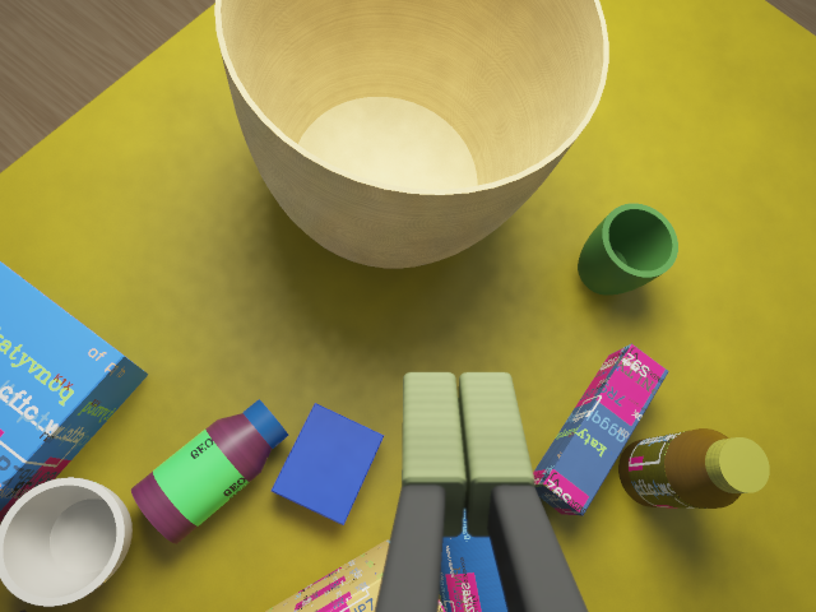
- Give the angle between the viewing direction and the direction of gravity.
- 19 deg
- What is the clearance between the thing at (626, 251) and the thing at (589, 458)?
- 4.1 cm
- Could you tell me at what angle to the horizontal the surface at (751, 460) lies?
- 0 deg
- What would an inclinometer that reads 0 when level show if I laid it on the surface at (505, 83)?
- 78 deg
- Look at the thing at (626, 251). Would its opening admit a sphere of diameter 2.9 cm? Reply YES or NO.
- YES
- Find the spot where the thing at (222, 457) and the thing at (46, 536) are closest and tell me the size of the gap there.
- 0.7 cm
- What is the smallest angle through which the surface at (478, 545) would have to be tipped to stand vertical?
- 68 deg
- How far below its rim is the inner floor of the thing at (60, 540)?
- 4.2 cm
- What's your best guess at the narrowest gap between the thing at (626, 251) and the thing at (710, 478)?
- 10.3 cm
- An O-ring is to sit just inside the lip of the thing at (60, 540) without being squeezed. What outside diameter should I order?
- 5.7 cm
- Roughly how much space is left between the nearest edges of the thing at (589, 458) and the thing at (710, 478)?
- 1.4 cm
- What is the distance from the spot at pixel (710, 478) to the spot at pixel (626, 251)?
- 18.9 cm
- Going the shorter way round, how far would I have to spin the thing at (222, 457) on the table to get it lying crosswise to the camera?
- 42 deg
